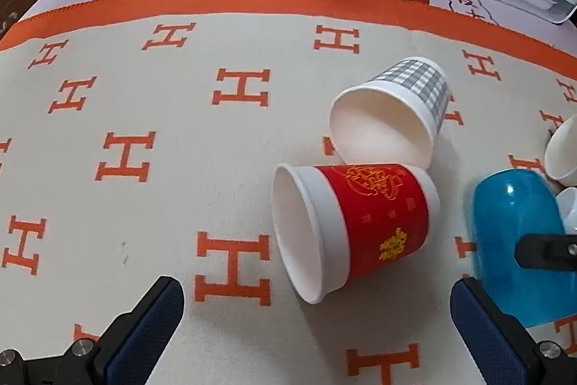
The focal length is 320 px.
If this photo were mirrored left-to-right, would the blue cup at (x=515, y=204) then appear to the left of the red cup at (x=345, y=221)?
yes
If things can only be pushed rightward in the camera's view, which of the red cup at (x=345, y=221) or the blue cup at (x=515, y=204) should be pushed to widen the gap between them?
the blue cup
